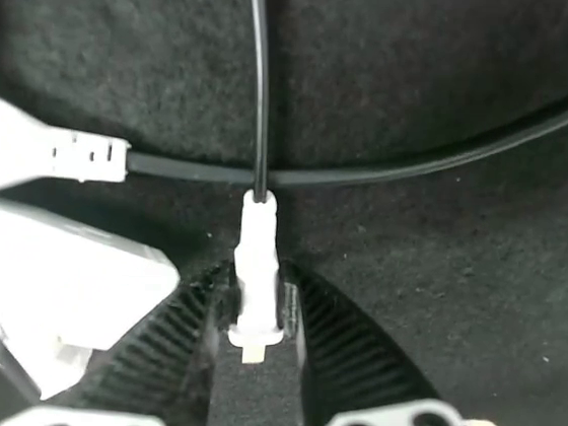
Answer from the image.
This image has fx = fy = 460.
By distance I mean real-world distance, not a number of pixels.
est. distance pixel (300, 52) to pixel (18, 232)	7 cm.
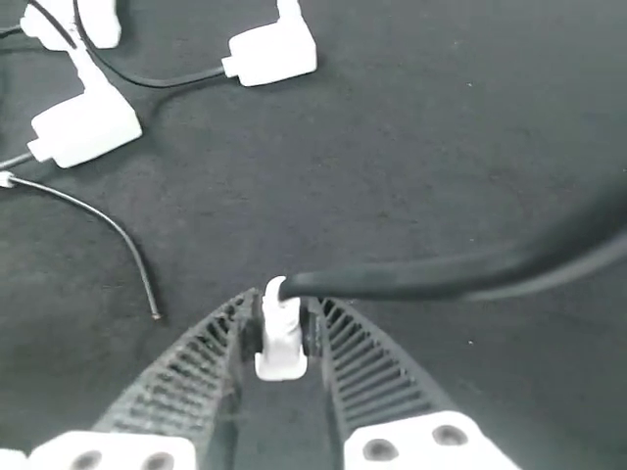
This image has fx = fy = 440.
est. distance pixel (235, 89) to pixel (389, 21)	11 cm.
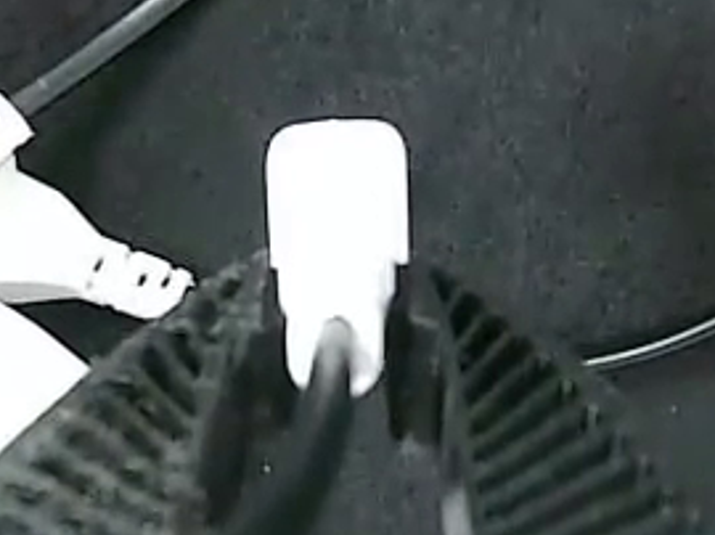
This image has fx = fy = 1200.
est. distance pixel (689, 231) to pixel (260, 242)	7 cm.
